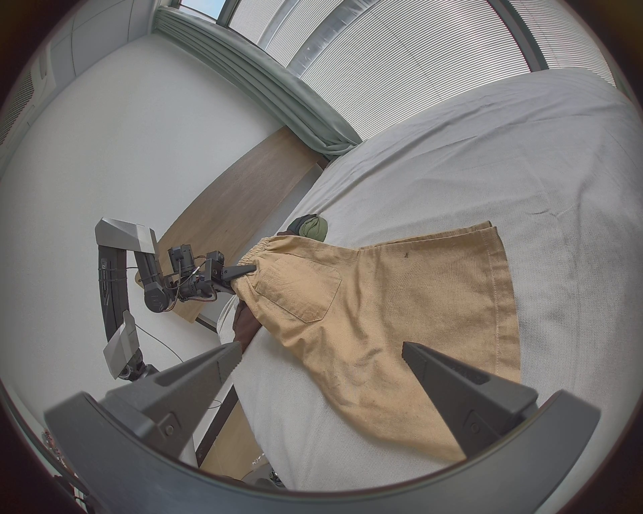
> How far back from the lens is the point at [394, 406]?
14 cm
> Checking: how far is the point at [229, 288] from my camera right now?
34 cm
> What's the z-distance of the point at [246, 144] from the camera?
100 cm
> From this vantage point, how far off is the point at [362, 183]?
57 cm
